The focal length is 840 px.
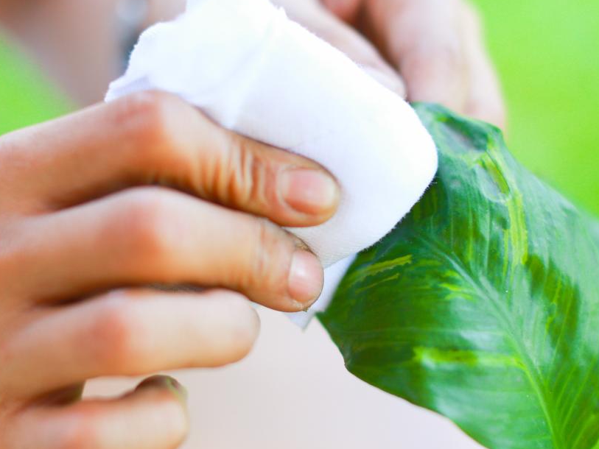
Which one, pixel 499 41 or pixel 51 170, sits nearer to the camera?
pixel 51 170

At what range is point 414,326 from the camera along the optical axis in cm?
31

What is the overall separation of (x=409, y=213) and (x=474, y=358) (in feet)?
0.20

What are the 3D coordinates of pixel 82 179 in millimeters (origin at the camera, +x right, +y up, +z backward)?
(-73, 15, -287)

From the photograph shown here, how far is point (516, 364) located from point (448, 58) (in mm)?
196

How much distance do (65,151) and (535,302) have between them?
0.18 meters

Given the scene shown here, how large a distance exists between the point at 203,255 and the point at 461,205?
0.10 m

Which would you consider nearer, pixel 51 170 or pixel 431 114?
pixel 51 170

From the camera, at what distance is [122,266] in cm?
27

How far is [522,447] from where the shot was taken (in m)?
0.32

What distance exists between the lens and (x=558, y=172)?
4.61 ft

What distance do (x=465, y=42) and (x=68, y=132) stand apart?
30 centimetres

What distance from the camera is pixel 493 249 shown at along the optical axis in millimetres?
321

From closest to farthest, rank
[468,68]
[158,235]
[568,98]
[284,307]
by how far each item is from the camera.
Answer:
[158,235] < [284,307] < [468,68] < [568,98]

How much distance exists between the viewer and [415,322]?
0.31m

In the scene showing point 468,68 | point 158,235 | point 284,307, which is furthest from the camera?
point 468,68

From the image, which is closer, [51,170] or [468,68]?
[51,170]

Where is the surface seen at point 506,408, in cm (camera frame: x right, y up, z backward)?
(8, -7, -32)

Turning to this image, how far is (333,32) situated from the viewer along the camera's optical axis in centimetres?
45

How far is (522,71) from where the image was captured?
1560 millimetres

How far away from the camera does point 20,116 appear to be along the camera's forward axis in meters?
1.64

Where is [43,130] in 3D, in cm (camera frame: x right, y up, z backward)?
(-9, 3, -29)
